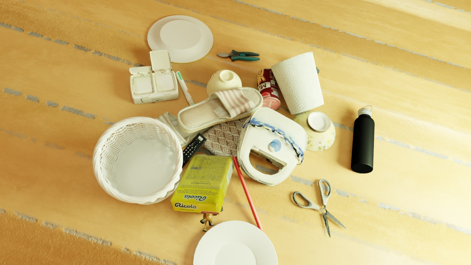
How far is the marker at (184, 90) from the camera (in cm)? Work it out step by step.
Edges: (176, 71), (192, 105)
Physical size across the line of sight: about 11.7 cm
Apparent size = sqrt((192 - 176)^2 + (105 - 71)^2) = 38 px
Focal length: about 340 px
Distance = focal length * physical size / apparent size = 340 * 11.7 / 38 = 104.7 cm
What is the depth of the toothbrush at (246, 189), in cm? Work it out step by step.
Edges: (233, 156), (260, 229)
Physical size across the line of sight: about 21.0 cm
Apparent size = sqrt((260 - 233)^2 + (229 - 156)^2) = 78 px
Distance = focal length * physical size / apparent size = 340 * 21.0 / 78 = 91.5 cm
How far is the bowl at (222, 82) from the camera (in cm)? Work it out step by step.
Edges: (206, 88), (240, 79)
Physical size across the line of sight: about 11.2 cm
Apparent size = sqrt((240 - 206)^2 + (88 - 79)^2) = 35 px
Distance = focal length * physical size / apparent size = 340 * 11.2 / 35 = 108.8 cm
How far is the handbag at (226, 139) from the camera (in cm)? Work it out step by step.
Edges: (204, 146), (249, 116)
Physical size across the line of sight: about 16.1 cm
Apparent size = sqrt((249 - 204)^2 + (146 - 116)^2) = 54 px
Distance = focal length * physical size / apparent size = 340 * 16.1 / 54 = 101.4 cm
